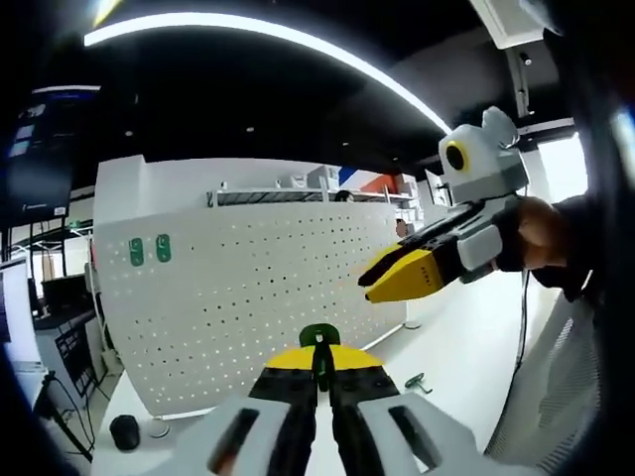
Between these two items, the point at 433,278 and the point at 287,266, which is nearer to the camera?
the point at 433,278

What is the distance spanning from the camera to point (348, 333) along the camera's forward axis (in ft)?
1.490

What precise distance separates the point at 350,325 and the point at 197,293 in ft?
1.096

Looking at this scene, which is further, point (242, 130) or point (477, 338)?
point (242, 130)

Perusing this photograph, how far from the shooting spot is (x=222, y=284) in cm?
31.8

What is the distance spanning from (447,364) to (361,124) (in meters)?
3.364

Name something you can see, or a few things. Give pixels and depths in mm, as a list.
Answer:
- green hook [317, 337]: 119 mm
- white pegboard [258, 297]: 350 mm

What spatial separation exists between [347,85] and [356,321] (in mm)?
2686

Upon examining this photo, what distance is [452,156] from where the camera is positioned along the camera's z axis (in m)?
0.140

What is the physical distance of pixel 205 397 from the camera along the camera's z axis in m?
0.266

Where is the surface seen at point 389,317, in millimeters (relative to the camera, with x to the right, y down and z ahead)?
(194, 198, 537)

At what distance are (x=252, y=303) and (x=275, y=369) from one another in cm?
28.6

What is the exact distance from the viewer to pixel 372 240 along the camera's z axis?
0.519m

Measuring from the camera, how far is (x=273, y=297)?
0.365 meters

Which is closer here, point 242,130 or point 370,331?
point 370,331

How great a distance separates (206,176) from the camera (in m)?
2.567

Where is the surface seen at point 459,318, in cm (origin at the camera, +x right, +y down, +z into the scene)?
(41.0, 21.2, 48.6)

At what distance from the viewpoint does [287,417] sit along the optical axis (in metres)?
0.046
